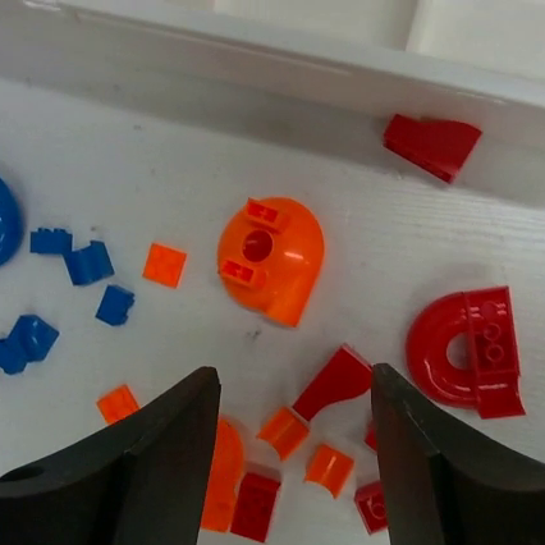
<question>In image coordinates where y increases downward, which object has the smaller y value: the orange arch at 273,260 or the red arch at 470,352?</question>
<answer>The orange arch.</answer>
<question>Which direction, left or right in the image, do you nudge the red arch at 470,352 to move it farther from the orange arch at 273,260?</question>
<answer>Right.</answer>
<question>To approach the red arch at 470,352 from the side facing the orange arch at 273,260, do I come in from the left or right, in the camera view?</question>
<answer>Left.</answer>
